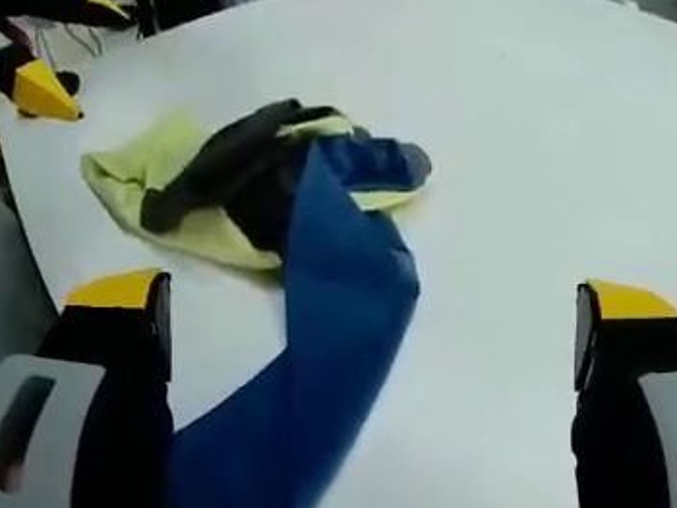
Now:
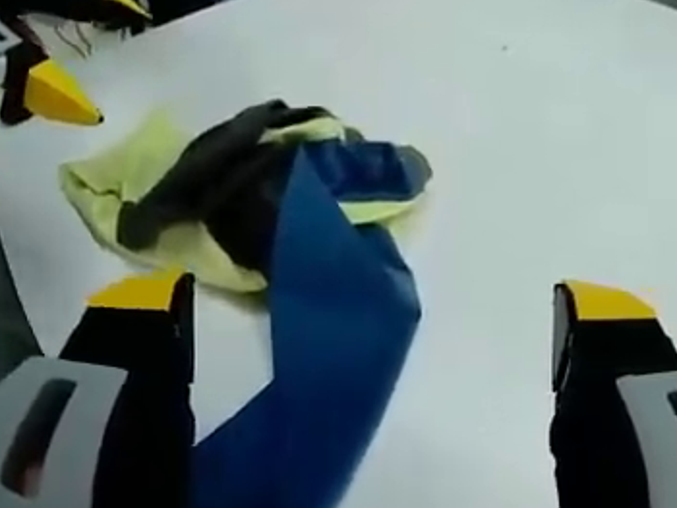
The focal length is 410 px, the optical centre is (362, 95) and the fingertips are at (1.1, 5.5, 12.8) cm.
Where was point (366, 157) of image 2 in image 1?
[372, 152]
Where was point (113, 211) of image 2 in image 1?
[136, 198]
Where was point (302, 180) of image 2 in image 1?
[315, 171]
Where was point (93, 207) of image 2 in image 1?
[117, 194]
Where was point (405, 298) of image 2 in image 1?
[406, 276]
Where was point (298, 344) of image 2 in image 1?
[309, 317]
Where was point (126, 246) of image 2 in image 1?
[150, 230]
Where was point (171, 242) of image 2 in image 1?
[193, 225]
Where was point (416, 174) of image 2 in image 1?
[418, 169]
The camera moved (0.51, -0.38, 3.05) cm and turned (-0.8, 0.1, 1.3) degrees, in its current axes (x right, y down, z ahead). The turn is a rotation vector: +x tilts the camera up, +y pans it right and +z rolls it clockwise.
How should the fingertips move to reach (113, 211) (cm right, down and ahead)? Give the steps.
Same point in image 1: (136, 198)
Lens distortion: too large to triangulate
Depth ≈ 25.7 cm
Right of the camera ≈ -18.7 cm
Down from the camera ≈ 8.7 cm
From the fingertips = (right, down, depth) − fingertips = (-18.7, 8.7, 25.7) − (1.1, 5.5, 12.8) = (-19.8, 3.2, 12.9) cm
Between the fingers? no
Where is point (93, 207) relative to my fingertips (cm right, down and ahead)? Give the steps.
Same point in image 1: (117, 194)
Lens distortion: too large to triangulate
Depth ≈ 25.7 cm
Right of the camera ≈ -20.6 cm
Down from the camera ≈ 8.7 cm
From the fingertips = (right, down, depth) − fingertips = (-20.6, 8.7, 25.7) − (1.1, 5.5, 12.8) = (-21.7, 3.2, 12.9) cm
Between the fingers? no
